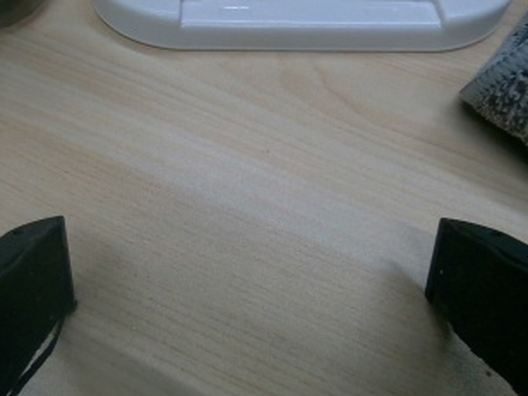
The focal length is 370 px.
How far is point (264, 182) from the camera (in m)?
0.113
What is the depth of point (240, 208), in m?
0.109
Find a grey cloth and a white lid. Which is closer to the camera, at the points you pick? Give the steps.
Grey cloth: at (522, 91), depth ≈ 9.8 cm
White lid: at (237, 24), depth ≈ 13.1 cm
Depths: 9.8 < 13.1
Closer: grey cloth
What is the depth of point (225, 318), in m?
0.095
